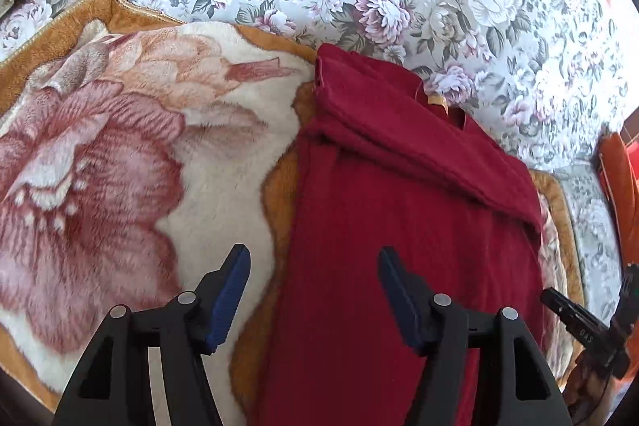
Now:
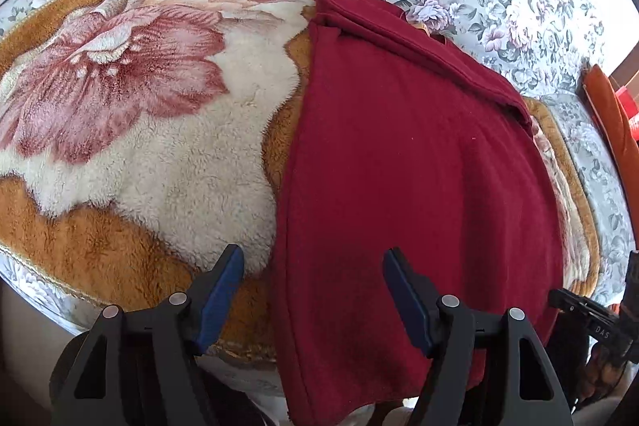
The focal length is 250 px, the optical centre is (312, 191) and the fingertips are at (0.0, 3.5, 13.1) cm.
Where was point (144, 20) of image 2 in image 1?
[89, 130]
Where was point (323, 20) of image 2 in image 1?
[318, 135]
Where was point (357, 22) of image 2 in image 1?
[363, 135]
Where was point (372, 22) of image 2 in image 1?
[382, 132]
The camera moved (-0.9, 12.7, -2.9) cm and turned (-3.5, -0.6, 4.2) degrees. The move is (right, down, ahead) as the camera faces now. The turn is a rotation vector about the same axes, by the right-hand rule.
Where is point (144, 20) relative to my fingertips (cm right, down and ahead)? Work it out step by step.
Match in image 1: (89, 130)
Lens distortion: too large to triangulate
Depth ≈ 16.2 cm
Right of the camera ≈ -17.0 cm
Down from the camera ≈ -17.2 cm
Offset = (right, down, depth) − fingertips = (-17.0, -17.2, 16.2) − (0.0, 3.5, 13.1) = (-17.0, -20.7, 3.1) cm
If I closed now, would that point be between the fingertips? no
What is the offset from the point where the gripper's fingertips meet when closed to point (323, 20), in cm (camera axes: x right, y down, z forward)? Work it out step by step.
Match in image 1: (318, 135)
Lens distortion: too large to triangulate
Depth ≈ 22.2 cm
Right of the camera ≈ 1.1 cm
Down from the camera ≈ -18.4 cm
Offset = (right, down, depth) − fingertips = (1.1, -18.4, 22.2) − (0.0, 3.5, 13.1) = (1.1, -21.9, 9.1) cm
If I closed now, would that point be between the fingertips? no
